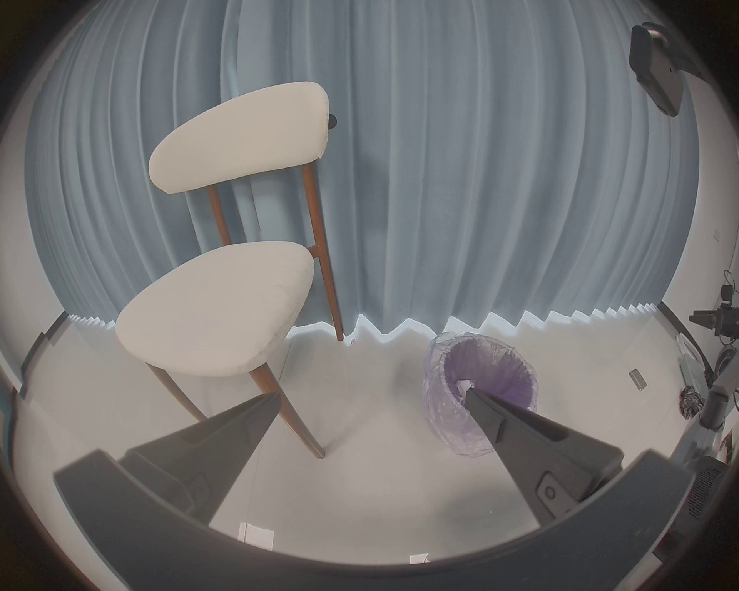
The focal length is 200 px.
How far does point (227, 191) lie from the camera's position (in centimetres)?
43.7

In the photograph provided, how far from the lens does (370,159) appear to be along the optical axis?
45.8 centimetres

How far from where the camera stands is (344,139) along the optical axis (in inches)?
16.31

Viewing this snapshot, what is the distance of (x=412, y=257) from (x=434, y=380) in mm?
375

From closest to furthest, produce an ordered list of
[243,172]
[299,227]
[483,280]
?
[243,172]
[299,227]
[483,280]

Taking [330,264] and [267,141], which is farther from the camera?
[330,264]

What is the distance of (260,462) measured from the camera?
13.68 inches

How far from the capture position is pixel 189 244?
0.473 m

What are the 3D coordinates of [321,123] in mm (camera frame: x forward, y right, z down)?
(273, -82, -298)

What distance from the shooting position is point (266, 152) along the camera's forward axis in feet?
1.066

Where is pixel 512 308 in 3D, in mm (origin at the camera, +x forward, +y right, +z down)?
(715, 590, 50)

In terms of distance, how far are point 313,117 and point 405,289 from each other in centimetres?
54.1

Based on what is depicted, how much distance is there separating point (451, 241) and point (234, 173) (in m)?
0.584

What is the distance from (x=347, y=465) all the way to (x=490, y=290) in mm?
675

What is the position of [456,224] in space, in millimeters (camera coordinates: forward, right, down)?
(498, 237, -193)

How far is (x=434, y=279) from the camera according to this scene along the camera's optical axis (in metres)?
0.614

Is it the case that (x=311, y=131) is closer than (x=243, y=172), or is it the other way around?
(x=311, y=131)

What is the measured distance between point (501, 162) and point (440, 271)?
1.191 ft

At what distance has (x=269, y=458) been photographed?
36.0cm

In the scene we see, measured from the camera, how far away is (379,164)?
0.448 m

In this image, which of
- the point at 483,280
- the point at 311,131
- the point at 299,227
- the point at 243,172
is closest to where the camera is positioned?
the point at 311,131

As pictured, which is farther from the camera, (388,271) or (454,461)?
(388,271)

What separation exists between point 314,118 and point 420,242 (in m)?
0.429
